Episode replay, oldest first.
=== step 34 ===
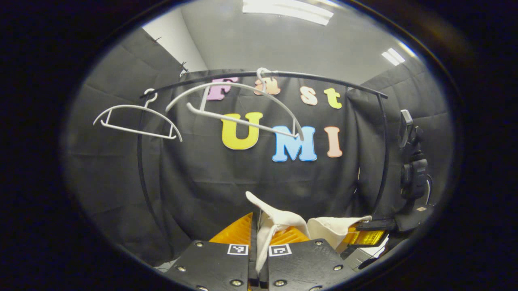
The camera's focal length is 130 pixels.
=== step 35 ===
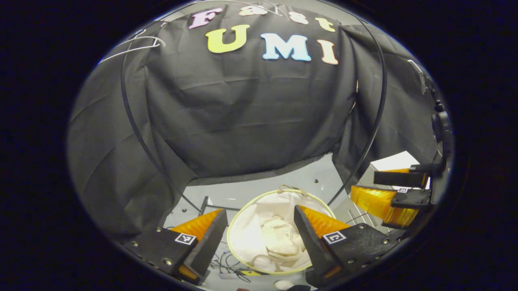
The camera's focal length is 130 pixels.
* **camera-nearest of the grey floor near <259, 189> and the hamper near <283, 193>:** The hamper.
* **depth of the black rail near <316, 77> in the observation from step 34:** 338 millimetres.
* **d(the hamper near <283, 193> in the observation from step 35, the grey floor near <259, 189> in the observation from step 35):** 677 millimetres.
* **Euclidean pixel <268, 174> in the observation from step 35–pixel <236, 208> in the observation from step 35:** 515 millimetres.
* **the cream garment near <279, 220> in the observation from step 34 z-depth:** 100 millimetres.
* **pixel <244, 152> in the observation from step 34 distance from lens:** 968 millimetres.
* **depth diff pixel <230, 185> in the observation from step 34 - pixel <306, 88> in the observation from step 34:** -231 millimetres.
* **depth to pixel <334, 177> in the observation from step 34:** 977 millimetres.
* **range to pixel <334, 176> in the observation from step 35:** 1184 millimetres.
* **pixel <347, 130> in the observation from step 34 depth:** 1024 millimetres.
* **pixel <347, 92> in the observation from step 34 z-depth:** 1039 millimetres.
